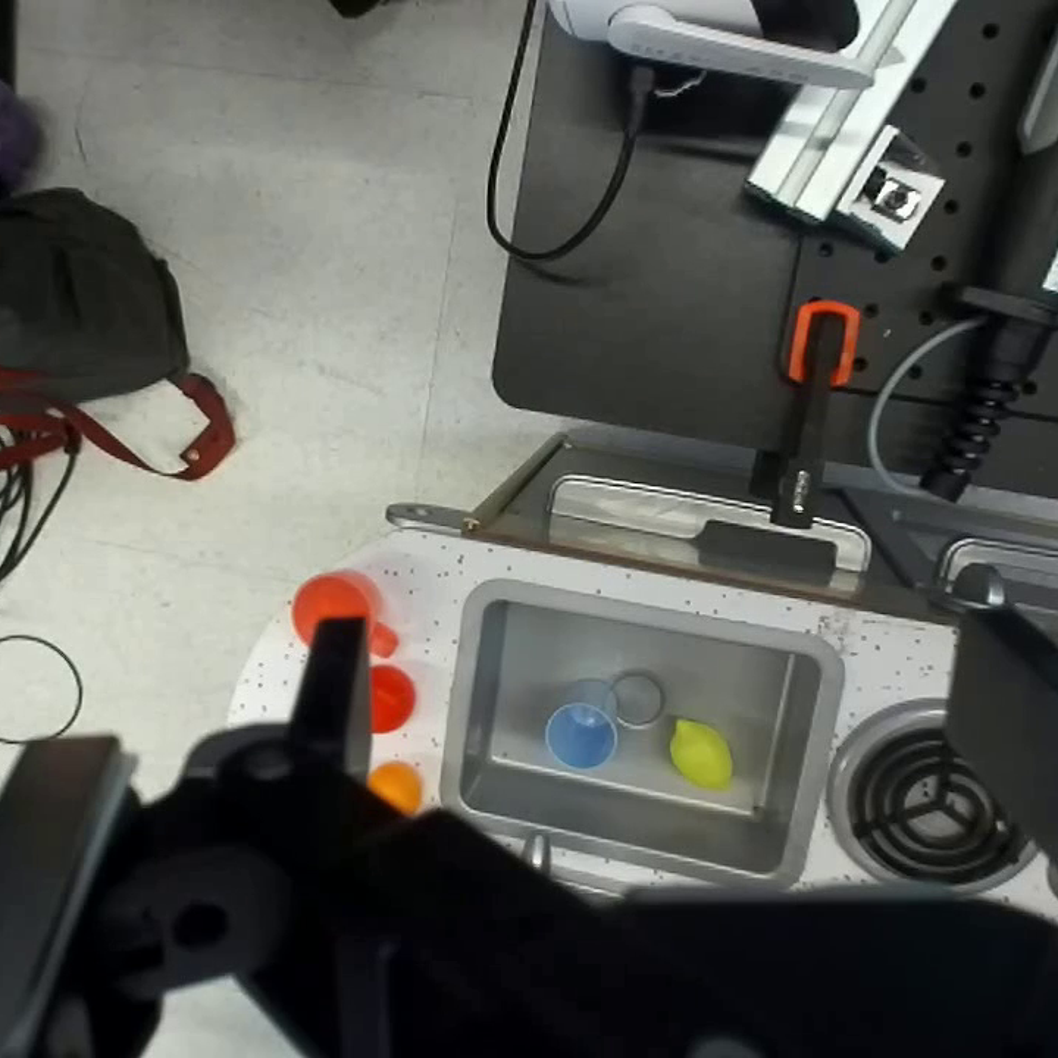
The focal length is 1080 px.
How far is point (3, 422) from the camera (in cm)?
139.0
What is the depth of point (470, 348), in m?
1.285
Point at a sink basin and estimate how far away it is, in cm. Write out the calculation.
Location: (748, 678)
Edges: (453, 701), (826, 770)
Size in pixels = sqrt((826 - 453)**2 + (770 - 701)**2) = 379 px
True size ~ 25.8 cm
Depth = focal length * true size / size in pixels = 1080 * 25.8 / 379 = 73.5 cm
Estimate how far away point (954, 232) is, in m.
0.497
